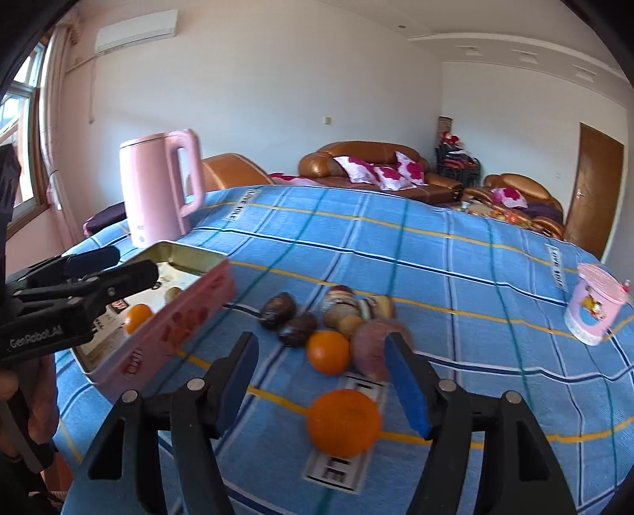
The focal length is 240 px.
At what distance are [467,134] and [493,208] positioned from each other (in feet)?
6.01

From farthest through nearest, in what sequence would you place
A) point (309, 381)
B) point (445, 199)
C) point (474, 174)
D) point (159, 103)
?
1. point (474, 174)
2. point (445, 199)
3. point (159, 103)
4. point (309, 381)

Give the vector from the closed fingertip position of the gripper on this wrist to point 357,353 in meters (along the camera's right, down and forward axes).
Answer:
(0.027, 0.022, 0.041)

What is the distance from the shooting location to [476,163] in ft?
9.97

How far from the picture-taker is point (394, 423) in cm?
14.5

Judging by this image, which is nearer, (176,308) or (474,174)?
(176,308)

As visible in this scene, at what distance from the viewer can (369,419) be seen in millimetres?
124

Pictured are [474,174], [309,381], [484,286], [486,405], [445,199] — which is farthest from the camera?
[474,174]

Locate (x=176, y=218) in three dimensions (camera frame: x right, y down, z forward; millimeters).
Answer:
(-278, -106, 406)

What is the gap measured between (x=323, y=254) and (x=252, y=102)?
7.836 ft

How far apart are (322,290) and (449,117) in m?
4.73

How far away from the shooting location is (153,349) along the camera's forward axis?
6.66 inches

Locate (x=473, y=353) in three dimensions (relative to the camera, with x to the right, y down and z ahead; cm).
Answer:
(14.9, 7.8, 19.2)

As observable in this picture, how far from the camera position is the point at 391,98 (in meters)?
2.72

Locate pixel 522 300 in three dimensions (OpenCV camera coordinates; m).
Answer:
(0.284, 0.039, 0.250)

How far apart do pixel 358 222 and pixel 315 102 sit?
8.588 ft

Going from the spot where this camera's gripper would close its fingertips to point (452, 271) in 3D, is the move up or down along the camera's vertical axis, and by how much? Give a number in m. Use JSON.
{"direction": "up", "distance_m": 0.038}

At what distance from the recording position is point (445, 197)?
266.5 centimetres

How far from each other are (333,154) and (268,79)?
1.10 meters

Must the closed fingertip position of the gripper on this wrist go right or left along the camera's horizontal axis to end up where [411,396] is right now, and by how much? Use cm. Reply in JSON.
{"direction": "right", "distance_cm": 3.3}

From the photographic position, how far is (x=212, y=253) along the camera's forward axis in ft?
0.88

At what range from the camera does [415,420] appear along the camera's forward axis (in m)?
0.07

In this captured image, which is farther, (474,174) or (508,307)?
(474,174)

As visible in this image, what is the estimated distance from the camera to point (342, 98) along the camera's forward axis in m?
2.38

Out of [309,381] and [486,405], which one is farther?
[309,381]

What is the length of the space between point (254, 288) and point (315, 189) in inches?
10.43

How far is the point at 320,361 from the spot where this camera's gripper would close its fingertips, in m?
0.06
